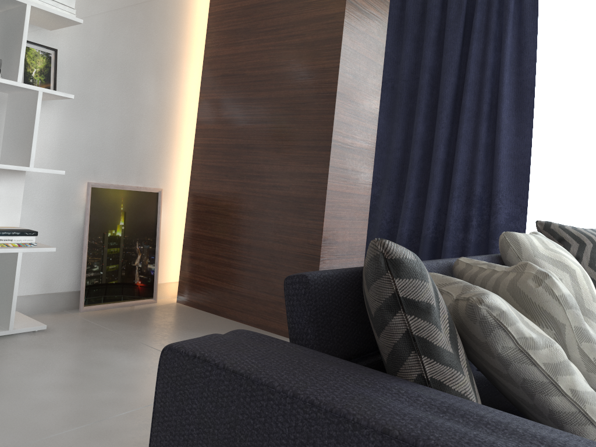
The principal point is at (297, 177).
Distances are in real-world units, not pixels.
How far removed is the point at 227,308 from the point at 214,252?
338mm

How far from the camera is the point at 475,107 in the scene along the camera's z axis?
3.85 m

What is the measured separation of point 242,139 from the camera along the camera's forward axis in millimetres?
2996

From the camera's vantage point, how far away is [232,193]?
3005mm

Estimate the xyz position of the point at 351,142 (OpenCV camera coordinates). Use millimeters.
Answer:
(287, -187, 2766)

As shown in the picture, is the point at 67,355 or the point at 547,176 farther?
the point at 547,176

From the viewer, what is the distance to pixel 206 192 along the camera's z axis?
10.3 ft

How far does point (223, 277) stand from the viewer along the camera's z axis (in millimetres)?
2989

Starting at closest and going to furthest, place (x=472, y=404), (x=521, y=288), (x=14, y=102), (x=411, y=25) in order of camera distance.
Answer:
(x=472, y=404) → (x=521, y=288) → (x=14, y=102) → (x=411, y=25)

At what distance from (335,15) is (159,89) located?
1.19 m

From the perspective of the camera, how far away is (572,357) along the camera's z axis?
107 cm

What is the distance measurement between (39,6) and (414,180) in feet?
9.26

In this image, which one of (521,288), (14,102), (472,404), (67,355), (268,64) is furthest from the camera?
(268,64)

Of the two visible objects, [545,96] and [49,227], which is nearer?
[49,227]

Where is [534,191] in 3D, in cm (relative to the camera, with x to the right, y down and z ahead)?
(165, 10, 360)

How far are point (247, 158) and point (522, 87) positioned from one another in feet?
6.84

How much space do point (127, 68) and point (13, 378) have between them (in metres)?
1.78

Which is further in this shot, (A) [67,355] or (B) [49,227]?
(B) [49,227]

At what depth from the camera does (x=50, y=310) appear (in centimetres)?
269

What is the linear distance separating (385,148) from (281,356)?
11.9ft

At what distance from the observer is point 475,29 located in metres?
3.85

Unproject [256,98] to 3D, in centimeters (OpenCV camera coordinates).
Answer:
(-24, -45, 296)

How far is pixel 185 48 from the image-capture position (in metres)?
3.31
